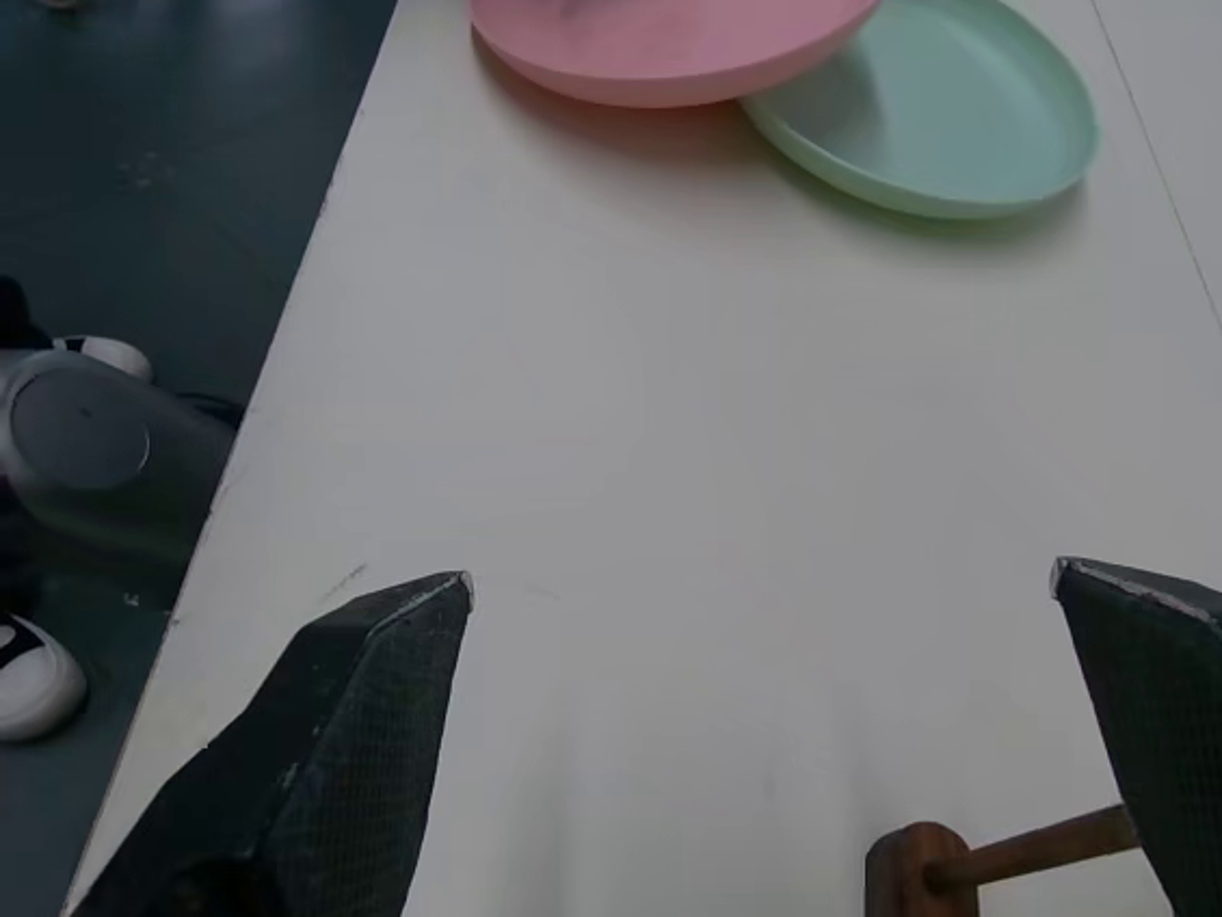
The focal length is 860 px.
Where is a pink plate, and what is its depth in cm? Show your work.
Position in the image: (617, 46)
Edge pixels: (492, 47), (838, 47)
Size in pixels = 838 - 492 = 346 px
Physical size ~ 12.3 cm
Depth = focal length * physical size / size in pixels = 860 * 12.3 / 346 = 30.6 cm
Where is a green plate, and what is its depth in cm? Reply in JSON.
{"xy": [948, 111], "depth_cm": 36.9}
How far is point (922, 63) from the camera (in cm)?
38.1
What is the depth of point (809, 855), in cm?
20.4
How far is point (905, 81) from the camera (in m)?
0.37
